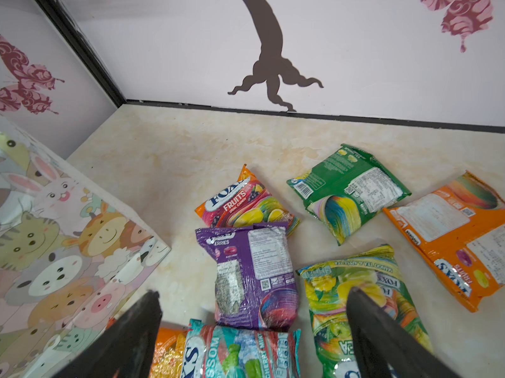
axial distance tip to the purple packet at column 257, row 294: 12.2 cm.
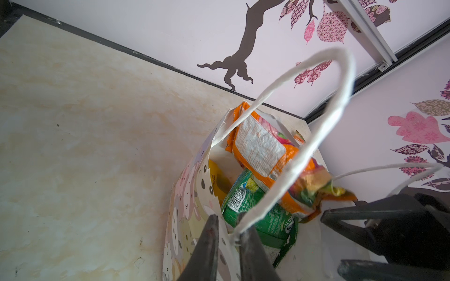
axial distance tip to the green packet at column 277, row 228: 8.7 cm.
